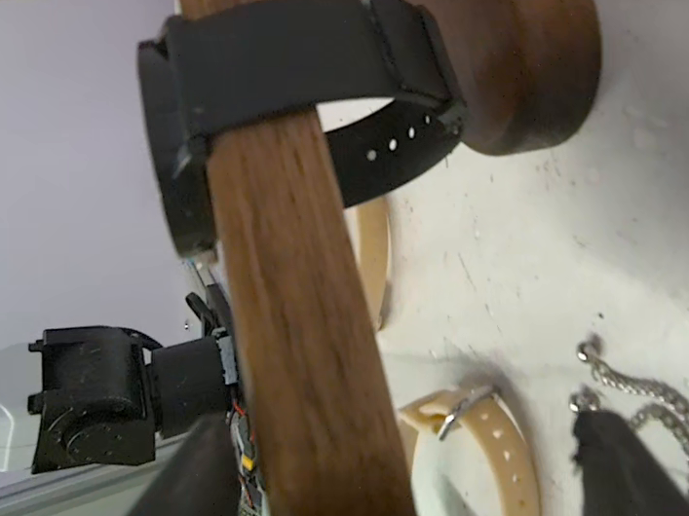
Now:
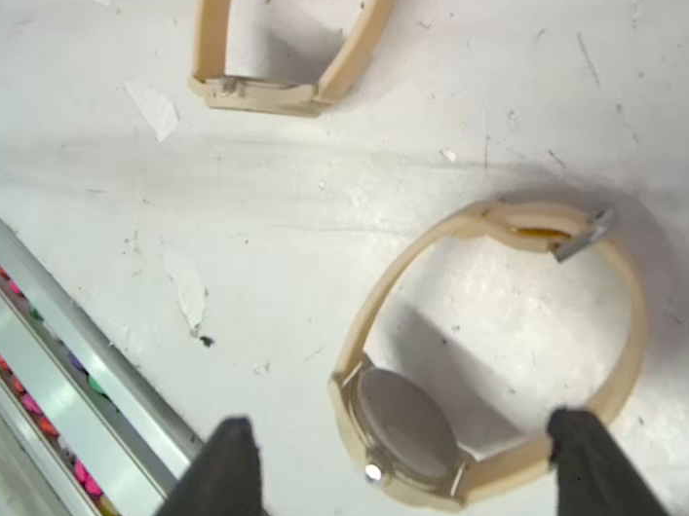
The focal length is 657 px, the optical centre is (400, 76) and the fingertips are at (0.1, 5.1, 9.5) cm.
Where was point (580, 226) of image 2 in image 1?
[451, 409]
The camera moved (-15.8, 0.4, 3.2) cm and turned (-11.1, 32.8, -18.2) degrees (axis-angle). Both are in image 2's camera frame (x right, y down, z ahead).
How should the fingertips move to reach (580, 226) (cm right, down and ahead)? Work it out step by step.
Same point in image 1: (451, 409)
Lens distortion: small
Corrected for the turn = (451, 409) rotated by (11.1, -32.8, 18.2) degrees = (-41, 238)
Parallax in x = -41 - 580 = -621 px
Pixels from centre = -41 - 400 = -441 px
Depth = (focal length · move right - pixels from centre · move ahead) / parallax = (657 · (-15.8) - (-441) · 3.2) / (-621) = (-10380.6 - (-1411.2)) / (-621) = -8969.4 / (-621) = 14.4 cm
Right of the camera ≈ 4.0 cm
Down from the camera ≈ 3.1 cm
From the fingertips = (right, down, depth) - fingertips = (4.0, 3.1, 14.4) - (0.1, 5.1, 9.5) = (3.9, -2.0, 4.9) cm
Would the fingertips close on that exact spot? no
